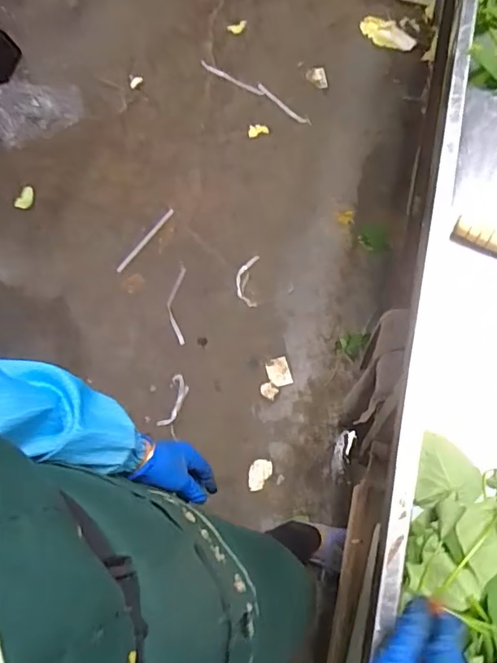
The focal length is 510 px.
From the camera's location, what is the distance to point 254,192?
159.5 centimetres

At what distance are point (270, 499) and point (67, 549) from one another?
1.083 metres

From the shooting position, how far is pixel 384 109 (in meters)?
1.655

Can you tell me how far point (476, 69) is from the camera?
2.390ft

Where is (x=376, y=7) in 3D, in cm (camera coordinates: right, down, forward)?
(45.4, -111.6, 183.6)

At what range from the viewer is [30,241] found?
5.470ft

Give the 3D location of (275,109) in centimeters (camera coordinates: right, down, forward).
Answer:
(9.8, -70.9, 172.2)

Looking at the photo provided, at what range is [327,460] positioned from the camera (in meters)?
1.312

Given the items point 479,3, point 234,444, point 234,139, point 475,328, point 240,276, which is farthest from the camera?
point 234,139

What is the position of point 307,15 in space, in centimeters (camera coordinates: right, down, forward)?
(20.0, -99.3, 170.0)

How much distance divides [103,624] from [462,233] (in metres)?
0.560

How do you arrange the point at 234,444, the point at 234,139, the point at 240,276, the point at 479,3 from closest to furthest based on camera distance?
the point at 479,3 → the point at 234,444 → the point at 240,276 → the point at 234,139

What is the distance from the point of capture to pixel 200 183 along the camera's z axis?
160.7cm

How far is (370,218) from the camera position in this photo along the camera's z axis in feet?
5.145

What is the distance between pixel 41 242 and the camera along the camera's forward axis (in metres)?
1.658

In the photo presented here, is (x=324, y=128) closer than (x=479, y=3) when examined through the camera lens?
No

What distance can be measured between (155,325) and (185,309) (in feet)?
0.318

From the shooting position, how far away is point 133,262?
155.8cm

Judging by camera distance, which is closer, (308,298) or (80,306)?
(308,298)

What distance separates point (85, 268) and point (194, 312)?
1.183 ft

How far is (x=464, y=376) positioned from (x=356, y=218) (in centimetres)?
108.5

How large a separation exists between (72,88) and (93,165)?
0.907 ft
